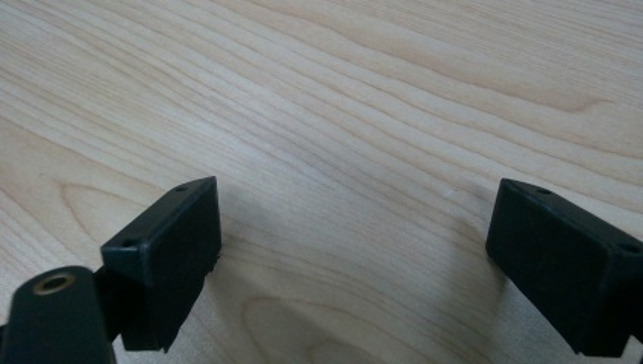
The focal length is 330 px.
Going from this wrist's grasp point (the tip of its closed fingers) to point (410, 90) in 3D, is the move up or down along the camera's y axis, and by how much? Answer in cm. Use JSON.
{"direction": "up", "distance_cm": 4.3}

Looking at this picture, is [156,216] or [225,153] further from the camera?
[225,153]

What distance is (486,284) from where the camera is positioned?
0.334 ft

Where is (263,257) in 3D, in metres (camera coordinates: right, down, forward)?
(-0.019, 0.025, 0.108)

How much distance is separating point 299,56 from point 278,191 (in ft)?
0.201

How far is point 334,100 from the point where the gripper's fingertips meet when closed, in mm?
41

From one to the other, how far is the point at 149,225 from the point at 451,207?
0.089 m

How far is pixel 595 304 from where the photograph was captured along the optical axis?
6.2cm

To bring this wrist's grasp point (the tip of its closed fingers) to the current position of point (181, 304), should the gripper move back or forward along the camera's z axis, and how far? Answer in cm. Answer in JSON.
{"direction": "back", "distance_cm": 4.0}

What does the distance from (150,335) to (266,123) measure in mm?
81

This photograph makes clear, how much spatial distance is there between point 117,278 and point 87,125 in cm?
9.4

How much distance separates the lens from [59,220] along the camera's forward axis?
0.374 ft

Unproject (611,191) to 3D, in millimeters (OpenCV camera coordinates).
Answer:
(99, 4, 112)

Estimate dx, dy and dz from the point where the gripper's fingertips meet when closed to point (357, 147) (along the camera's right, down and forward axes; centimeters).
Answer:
(0.4, -1.9, 0.7)

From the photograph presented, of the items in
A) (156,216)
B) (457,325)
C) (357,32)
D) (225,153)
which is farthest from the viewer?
(357,32)

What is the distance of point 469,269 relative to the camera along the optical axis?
0.338 ft

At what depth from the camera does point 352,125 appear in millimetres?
123

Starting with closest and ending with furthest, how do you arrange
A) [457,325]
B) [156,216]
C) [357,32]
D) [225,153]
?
[156,216]
[457,325]
[225,153]
[357,32]

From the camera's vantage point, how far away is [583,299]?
6.4cm

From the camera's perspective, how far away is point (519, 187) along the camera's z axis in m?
0.082

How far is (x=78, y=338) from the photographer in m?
0.046

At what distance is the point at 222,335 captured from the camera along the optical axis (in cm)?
10.1

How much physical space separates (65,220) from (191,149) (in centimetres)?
4.9

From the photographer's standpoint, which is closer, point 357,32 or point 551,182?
point 551,182

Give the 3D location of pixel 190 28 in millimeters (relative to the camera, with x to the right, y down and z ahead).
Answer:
(-59, -69, 148)

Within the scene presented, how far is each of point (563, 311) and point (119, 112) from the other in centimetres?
15.3

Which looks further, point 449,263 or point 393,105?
point 393,105
